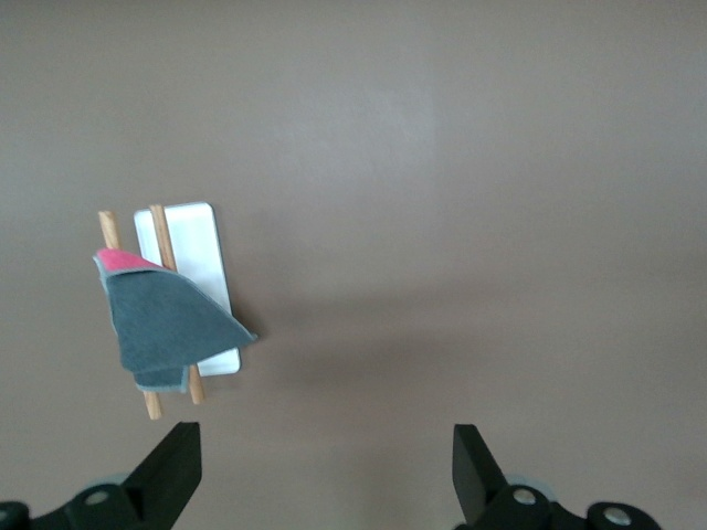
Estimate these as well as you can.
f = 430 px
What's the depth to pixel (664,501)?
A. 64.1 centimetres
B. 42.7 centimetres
A
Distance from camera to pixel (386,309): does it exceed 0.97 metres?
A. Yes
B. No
B
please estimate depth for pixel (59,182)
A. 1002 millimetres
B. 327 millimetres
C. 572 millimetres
C
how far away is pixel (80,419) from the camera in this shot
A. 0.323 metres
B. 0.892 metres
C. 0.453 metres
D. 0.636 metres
D
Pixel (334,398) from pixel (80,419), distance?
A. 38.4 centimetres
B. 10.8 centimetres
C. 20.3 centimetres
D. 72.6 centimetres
A
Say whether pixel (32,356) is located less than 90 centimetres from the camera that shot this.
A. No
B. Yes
B
